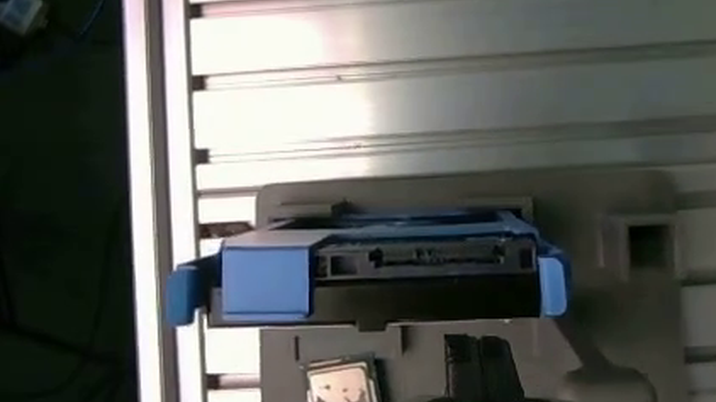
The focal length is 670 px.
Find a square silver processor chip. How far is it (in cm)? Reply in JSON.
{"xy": [341, 382], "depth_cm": 33.1}
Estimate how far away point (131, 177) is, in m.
0.361
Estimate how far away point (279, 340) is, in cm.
34.4
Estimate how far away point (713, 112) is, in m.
0.353
